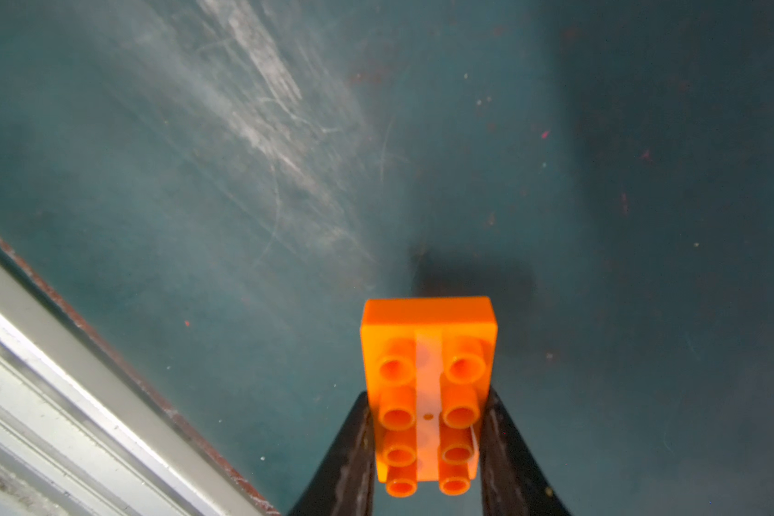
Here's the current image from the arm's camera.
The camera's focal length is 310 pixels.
Tell me the width of the long orange lego brick in the real world. No need to be exact. Use a full sentence.
=> The estimated width of the long orange lego brick is 3 cm.
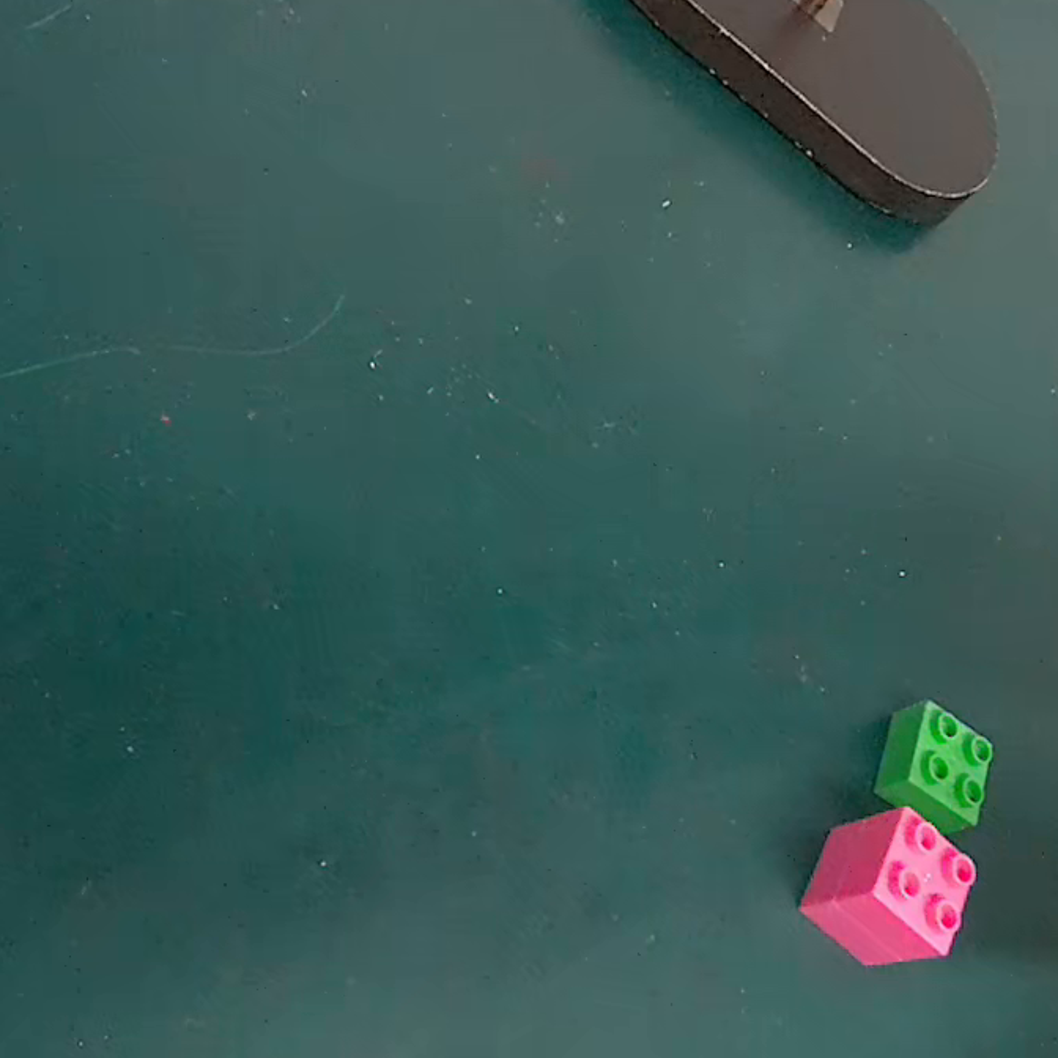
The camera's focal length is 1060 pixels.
Tell me the width of the pink brick at [893, 877] in the real world. No need to be exact. Use a full sentence.
=> The estimated width of the pink brick at [893, 877] is 5 cm.
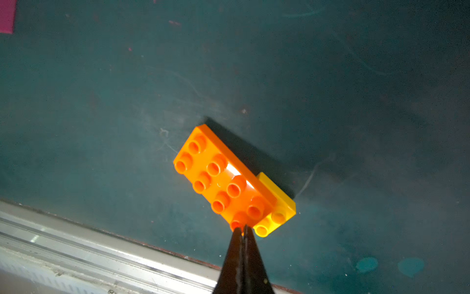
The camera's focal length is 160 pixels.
Tell me the width of the orange brick at [239, 197] in the real world. No need to be exact. Use a full sentence.
=> The estimated width of the orange brick at [239, 197] is 3 cm.
